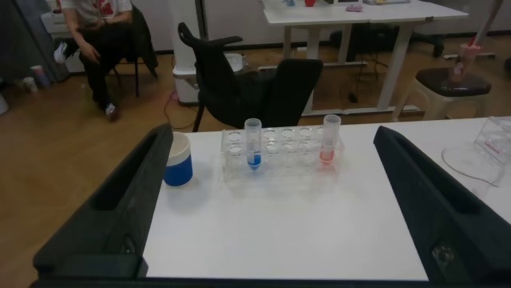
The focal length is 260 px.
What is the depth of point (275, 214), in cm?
45.6
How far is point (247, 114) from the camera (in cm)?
116.5
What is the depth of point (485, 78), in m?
2.398
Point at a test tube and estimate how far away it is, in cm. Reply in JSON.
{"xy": [332, 119], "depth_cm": 47.9}
